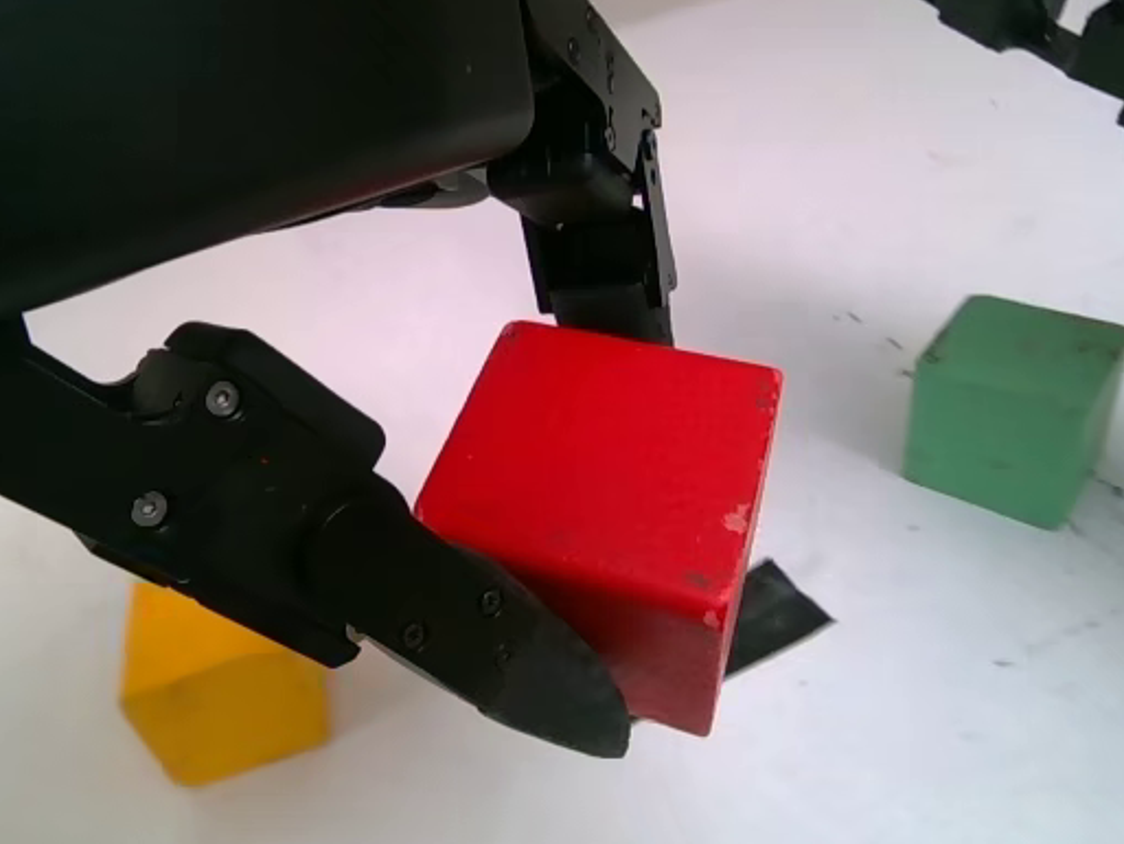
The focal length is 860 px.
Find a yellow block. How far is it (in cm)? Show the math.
Location: (222, 700)
Edges: (121, 660), (301, 751)
Span in pixels = sqrt((301 - 121)^2 + (751 - 660)^2) = 202 px
True span ≈ 5.6 cm
Distance from the camera = focal length * true span / span in pixels = 860 * 5.6 / 202 = 23.8 cm
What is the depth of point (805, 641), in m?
0.23
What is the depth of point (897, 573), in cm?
24.0
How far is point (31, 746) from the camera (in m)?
0.26
